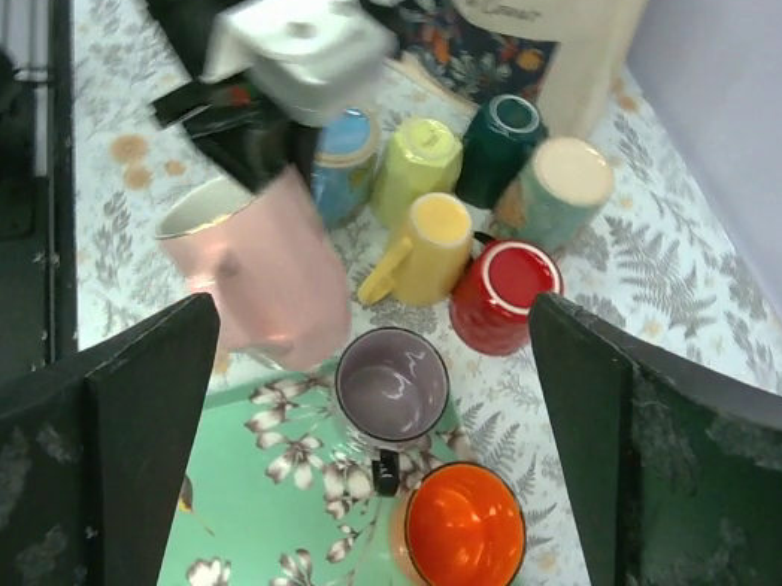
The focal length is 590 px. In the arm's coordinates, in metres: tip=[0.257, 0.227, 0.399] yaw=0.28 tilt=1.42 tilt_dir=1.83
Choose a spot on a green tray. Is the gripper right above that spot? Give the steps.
Green tray: at (278, 504)
Going straight down, the gripper lands at: (314, 504)
Offset right in the image ≈ -0.029 m
Offset up in the image ≈ -0.001 m
Image right, in the arm's axes = (cos(yaw), sin(yaw)) = (cos(0.28), sin(0.28)) = (0.961, 0.276)
Image up, in the arm's axes = (-sin(yaw), cos(yaw)) = (-0.276, 0.961)
Move = offset right × image right + offset up × image up = -0.029 × (0.961, 0.276) + (-0.001) × (-0.276, 0.961) = (-0.028, -0.009) m
New position = tip + move = (0.257, 0.227) + (-0.028, -0.009) = (0.229, 0.218) m
Length of the move = √((-0.028)² + (-0.009)²) = 0.029 m
Lined up (within 0.02 m)? 0.029 ≥ 0.02, so no
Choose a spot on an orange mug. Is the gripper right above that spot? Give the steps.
Orange mug: at (457, 527)
Going straight down, the gripper lands at: (314, 504)
Offset right in the image ≈ 0.113 m
Offset up in the image ≈ -0.018 m
Image right, in the arm's axes = (cos(yaw), sin(yaw)) = (cos(0.28), sin(0.28)) = (0.961, 0.276)
Image up, in the arm's axes = (-sin(yaw), cos(yaw)) = (-0.276, 0.961)
Move = offset right × image right + offset up × image up = 0.113 × (0.961, 0.276) + (-0.018) × (-0.276, 0.961) = (0.114, 0.014) m
New position = tip + move = (0.257, 0.227) + (0.114, 0.014) = (0.371, 0.241) m
Length of the move = √(0.114² + 0.014²) = 0.115 m
Lined up (within 0.02 m)? 0.115 ≥ 0.02, so no
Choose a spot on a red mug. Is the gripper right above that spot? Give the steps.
Red mug: at (494, 295)
Going straight down, the gripper lands at: (314, 504)
Offset right in the image ≈ 0.143 m
Offset up in the image ≈ 0.153 m
Image right, in the arm's axes = (cos(yaw), sin(yaw)) = (cos(0.28), sin(0.28)) = (0.961, 0.276)
Image up, in the arm's axes = (-sin(yaw), cos(yaw)) = (-0.276, 0.961)
Move = offset right × image right + offset up × image up = 0.143 × (0.961, 0.276) + 0.153 × (-0.276, 0.961) = (0.095, 0.187) m
New position = tip + move = (0.257, 0.227) + (0.095, 0.187) = (0.352, 0.414) m
Length of the move = √(0.095² + 0.187²) = 0.210 m
Lined up (within 0.02 m)? 0.210 ≥ 0.02, so no
